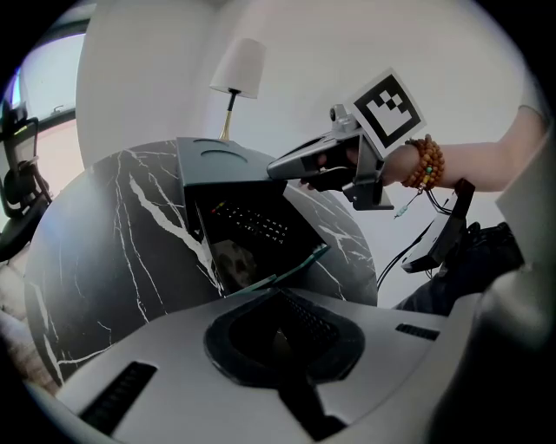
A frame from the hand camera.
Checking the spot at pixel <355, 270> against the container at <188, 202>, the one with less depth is the container at <188, 202>.
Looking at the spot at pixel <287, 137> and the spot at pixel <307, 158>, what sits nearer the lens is the spot at pixel <307, 158>.
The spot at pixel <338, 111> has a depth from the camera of 125 mm.
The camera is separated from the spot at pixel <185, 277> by 115 mm.
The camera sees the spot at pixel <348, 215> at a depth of 384 mm.
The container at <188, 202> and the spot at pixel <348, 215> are 410 mm apart.
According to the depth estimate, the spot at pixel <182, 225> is 157 mm from the camera.
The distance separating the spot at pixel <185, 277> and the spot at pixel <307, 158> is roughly 188 mm.
